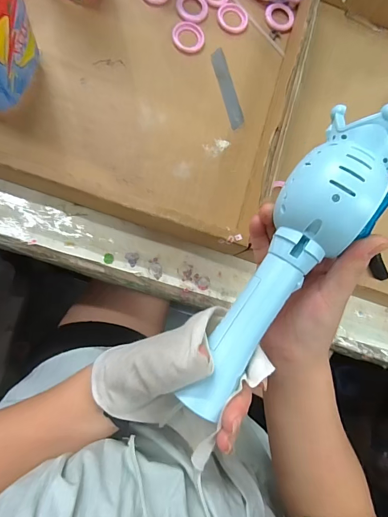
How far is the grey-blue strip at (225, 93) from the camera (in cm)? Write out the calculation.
Opposite edges: (215, 50), (239, 128)
True size ≈ 9.6 cm
Apparent size = √((239 − 215)² + (128 − 50)²) = 82 px
Focal length ≈ 350 px
Depth = focal length × true size / apparent size = 350 × 9.6 / 82 = 41.0 cm
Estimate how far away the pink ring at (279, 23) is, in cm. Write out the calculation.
Opposite edges: (279, 2), (279, 32)
True size ≈ 3.7 cm
Apparent size = 32 − 2 = 30 px
Depth = focal length × true size / apparent size = 350 × 3.7 / 30 = 43.2 cm
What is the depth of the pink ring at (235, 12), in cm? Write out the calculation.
Opposite edges: (232, 2), (232, 34)
True size ≈ 3.9 cm
Apparent size = 34 − 2 = 32 px
Depth = focal length × true size / apparent size = 350 × 3.9 / 32 = 42.7 cm
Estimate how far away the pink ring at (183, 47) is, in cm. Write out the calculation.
Opposite edges: (188, 21), (188, 54)
True size ≈ 3.8 cm
Apparent size = 54 − 21 = 33 px
Depth = focal length × true size / apparent size = 350 × 3.8 / 33 = 40.3 cm
